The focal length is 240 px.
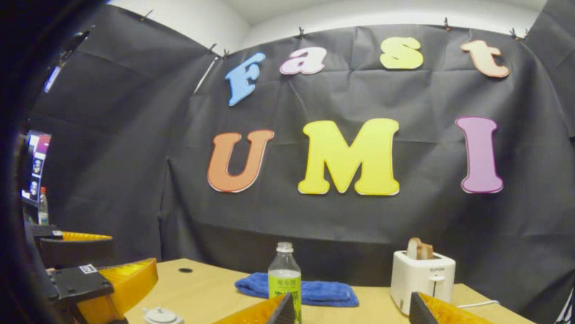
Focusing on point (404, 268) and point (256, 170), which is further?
point (256, 170)

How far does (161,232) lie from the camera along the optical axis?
3.581 feet

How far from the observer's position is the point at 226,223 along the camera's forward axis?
0.921m

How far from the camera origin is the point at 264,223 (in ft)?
2.762

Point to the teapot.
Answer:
(163, 319)

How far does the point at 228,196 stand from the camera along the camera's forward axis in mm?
967

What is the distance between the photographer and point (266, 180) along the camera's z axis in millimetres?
913

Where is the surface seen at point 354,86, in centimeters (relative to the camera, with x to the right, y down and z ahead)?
(26.8, -38.2, 93.9)

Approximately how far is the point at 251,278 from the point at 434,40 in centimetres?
146.3

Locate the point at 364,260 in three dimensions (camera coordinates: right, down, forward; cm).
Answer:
(23.8, 36.3, 65.0)

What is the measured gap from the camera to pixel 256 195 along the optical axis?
907 millimetres

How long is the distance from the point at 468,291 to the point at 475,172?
1.427 feet

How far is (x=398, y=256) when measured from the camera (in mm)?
509

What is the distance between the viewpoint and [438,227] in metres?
0.563

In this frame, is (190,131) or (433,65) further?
(190,131)

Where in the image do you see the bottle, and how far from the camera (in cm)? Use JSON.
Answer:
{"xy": [285, 283], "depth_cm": 34.5}

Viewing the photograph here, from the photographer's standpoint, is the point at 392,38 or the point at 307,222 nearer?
the point at 307,222

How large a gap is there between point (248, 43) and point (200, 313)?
6.070ft

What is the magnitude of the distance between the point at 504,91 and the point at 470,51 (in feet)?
1.131
